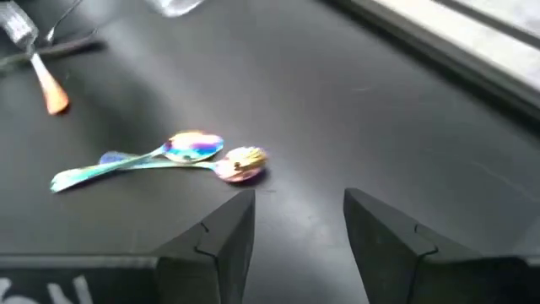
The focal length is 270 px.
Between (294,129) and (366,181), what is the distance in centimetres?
8.8

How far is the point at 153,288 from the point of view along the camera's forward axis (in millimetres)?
36

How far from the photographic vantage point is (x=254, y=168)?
248 mm

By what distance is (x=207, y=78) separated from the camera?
1.075 feet

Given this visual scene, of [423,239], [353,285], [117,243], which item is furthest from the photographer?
[117,243]

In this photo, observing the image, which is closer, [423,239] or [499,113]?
[423,239]

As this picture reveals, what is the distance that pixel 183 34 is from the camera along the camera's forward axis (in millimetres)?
366

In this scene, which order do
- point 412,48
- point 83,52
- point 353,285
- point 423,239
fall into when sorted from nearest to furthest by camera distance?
point 423,239, point 353,285, point 412,48, point 83,52

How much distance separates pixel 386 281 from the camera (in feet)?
0.243

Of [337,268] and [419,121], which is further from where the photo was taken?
[419,121]

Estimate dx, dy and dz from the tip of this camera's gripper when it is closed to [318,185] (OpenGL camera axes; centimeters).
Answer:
(3.2, -1.1, -14.8)

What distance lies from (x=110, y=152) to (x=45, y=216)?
8.5cm

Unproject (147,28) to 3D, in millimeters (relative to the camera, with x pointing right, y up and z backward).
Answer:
(-174, 173, -376)

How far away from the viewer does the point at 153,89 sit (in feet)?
1.074

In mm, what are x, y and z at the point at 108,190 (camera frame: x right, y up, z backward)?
(-166, -37, -274)

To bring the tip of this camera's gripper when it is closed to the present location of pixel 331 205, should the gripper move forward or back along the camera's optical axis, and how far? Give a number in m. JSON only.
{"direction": "forward", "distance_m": 0.138}

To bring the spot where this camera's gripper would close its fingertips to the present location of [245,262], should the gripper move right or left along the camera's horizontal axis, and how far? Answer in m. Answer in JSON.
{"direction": "left", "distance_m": 0.020}

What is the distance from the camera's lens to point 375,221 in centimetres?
7.8

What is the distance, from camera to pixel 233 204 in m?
0.089

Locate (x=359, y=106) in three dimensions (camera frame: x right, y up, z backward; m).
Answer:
(0.092, 0.049, -0.291)

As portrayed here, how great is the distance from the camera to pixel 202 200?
0.854 ft

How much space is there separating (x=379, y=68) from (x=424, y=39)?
0.057 m

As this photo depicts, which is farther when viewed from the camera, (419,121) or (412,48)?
(412,48)

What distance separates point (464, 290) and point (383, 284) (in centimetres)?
3.1

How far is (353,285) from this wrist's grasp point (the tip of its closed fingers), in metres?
0.148

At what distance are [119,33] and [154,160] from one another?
0.216 metres

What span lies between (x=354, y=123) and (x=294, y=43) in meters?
0.134
